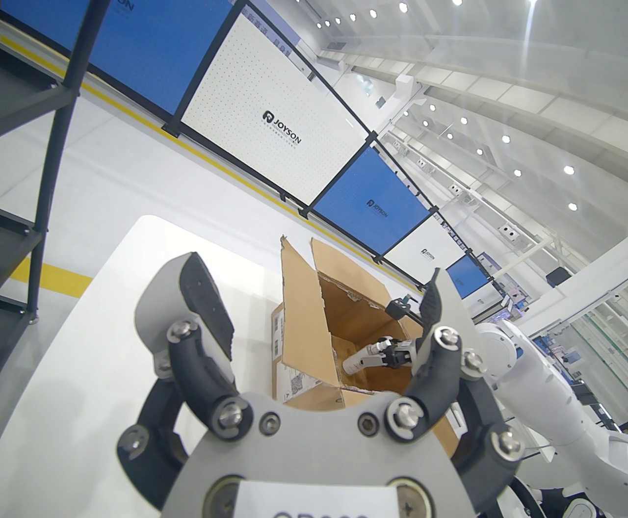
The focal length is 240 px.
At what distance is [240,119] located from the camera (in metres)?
2.033

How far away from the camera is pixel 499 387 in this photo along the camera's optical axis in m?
0.388

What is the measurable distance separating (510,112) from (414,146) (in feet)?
9.360

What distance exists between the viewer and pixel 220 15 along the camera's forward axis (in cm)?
153.9

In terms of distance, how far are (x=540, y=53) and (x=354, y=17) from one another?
19.766ft

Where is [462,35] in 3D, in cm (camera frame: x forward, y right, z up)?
(504.6, 338.3, 530.2)

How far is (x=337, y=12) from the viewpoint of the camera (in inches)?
292.40

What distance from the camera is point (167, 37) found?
155.5 cm

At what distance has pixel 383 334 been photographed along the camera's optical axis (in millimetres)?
638

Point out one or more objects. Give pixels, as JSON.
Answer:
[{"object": "box", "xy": [304, 314]}]

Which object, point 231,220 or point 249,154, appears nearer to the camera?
point 231,220

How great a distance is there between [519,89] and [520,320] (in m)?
5.382

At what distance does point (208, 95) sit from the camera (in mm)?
1863

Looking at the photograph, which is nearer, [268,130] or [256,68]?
[256,68]

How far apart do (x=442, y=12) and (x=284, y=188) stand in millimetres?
6334

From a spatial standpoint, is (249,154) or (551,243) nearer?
(249,154)

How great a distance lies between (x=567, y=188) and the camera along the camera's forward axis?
5103 mm

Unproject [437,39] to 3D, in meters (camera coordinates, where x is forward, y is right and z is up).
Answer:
(5.821, 3.176, 5.888)
